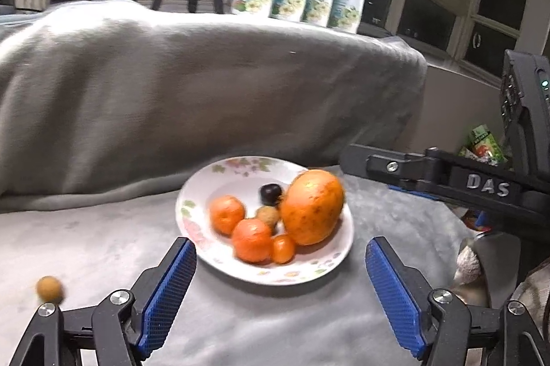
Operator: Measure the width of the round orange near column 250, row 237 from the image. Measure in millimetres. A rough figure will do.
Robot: 35 millimeters, roughly.
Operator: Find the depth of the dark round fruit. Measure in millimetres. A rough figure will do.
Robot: Around 309 millimeters.
